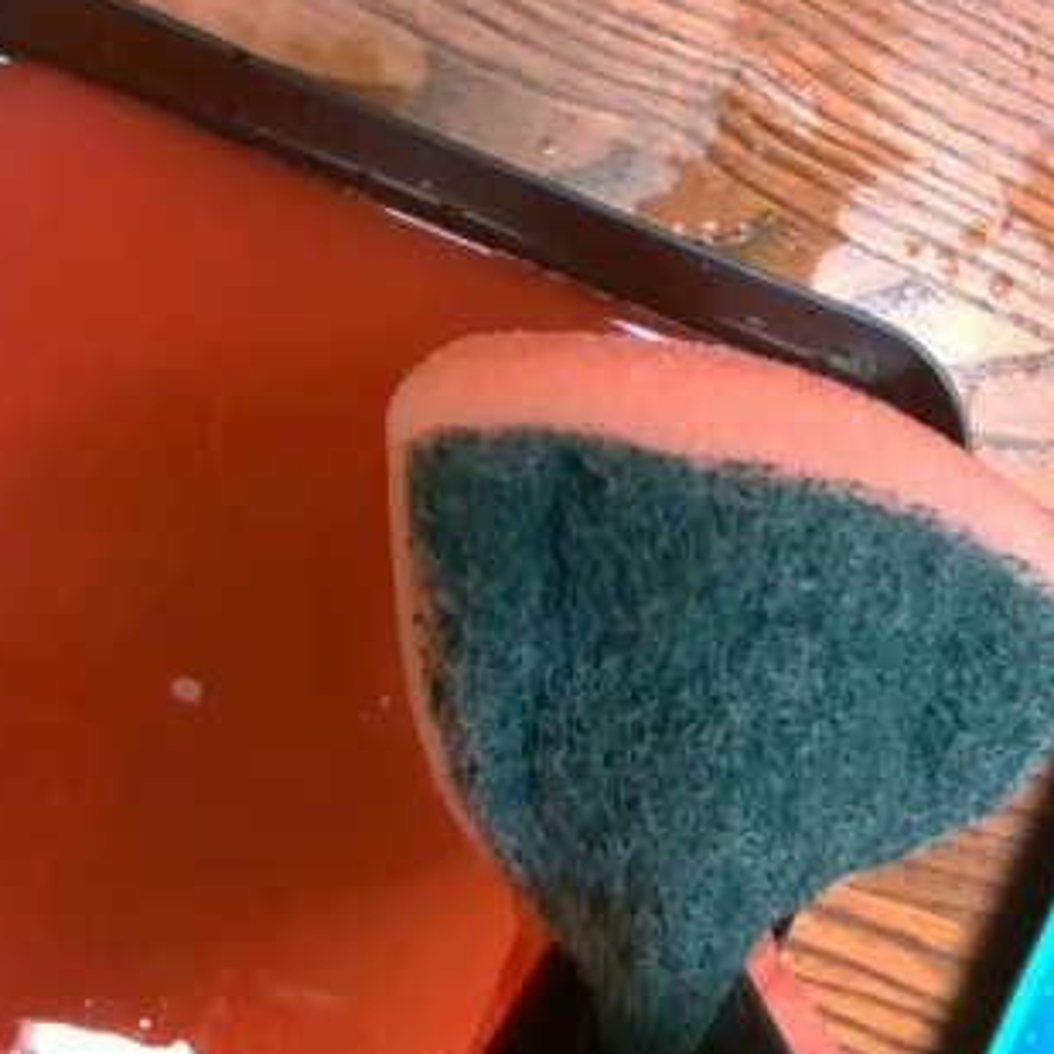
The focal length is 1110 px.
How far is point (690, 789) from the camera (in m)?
0.075
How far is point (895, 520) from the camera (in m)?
0.076
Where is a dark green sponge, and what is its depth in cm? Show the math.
Pixel: (755, 680)
Opposite edges: (524, 427), (877, 860)
Span in the image = √((877 - 524)² + (860 - 427)²) = 559 px
Actual span ≈ 3.9 cm
Depth = focal length × actual span / span in the image = 1110 × 3.9 / 559 = 7.7 cm
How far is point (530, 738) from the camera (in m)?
0.077
